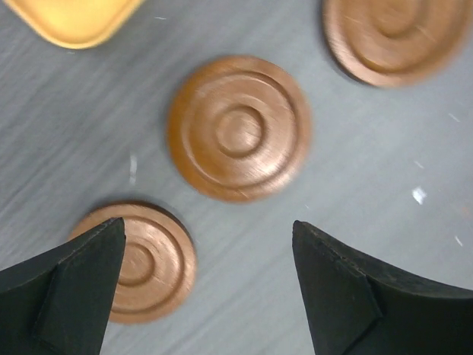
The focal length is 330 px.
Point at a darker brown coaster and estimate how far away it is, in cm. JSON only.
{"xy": [240, 114], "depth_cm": 24.7}
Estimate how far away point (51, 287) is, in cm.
8.3
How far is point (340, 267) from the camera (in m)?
0.093
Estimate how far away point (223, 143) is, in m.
0.252
